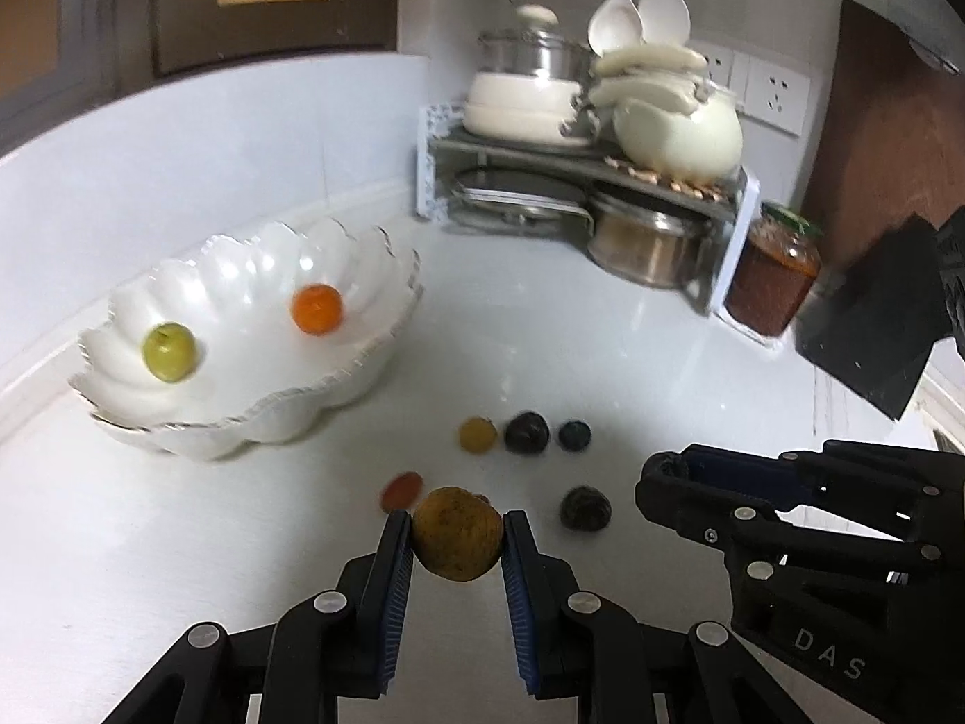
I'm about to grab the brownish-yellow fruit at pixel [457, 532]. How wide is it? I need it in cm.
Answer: 2.4 centimetres
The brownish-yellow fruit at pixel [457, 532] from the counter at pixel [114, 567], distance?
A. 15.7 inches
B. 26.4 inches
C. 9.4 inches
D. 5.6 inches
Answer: C.
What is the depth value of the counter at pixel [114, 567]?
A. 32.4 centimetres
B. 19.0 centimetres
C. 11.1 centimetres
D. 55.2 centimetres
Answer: B.
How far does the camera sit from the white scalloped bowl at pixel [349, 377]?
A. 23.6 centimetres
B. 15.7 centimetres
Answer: A.
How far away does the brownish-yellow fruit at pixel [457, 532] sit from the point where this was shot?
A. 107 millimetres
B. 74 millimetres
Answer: A.
